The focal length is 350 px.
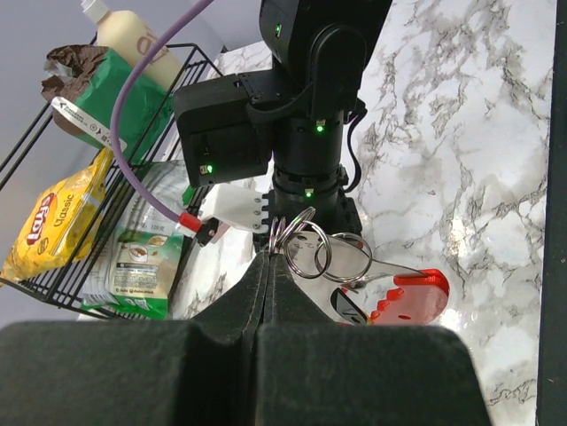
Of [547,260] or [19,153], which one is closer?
[547,260]

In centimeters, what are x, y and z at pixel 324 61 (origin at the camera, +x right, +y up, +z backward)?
(2.2, 8.8, -19.6)

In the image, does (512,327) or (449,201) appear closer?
(512,327)

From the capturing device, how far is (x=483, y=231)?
35.3cm

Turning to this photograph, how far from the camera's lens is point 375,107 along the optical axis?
0.516 m

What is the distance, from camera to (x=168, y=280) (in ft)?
1.689

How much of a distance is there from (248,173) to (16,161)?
50.9 centimetres

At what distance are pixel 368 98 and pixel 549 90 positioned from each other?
229 mm

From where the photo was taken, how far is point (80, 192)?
48.0 centimetres

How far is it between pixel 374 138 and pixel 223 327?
1.499 ft

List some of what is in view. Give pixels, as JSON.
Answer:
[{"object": "keyring", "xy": [303, 244]}]

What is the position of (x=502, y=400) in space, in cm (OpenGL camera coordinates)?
(17.8, -15.0, -28.2)

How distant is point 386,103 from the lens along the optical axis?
50.7 cm

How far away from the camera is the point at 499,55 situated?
44.5cm

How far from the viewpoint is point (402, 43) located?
1.815 feet

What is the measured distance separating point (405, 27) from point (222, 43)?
20.89 inches

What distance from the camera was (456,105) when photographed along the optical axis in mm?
443

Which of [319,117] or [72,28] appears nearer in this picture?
[319,117]
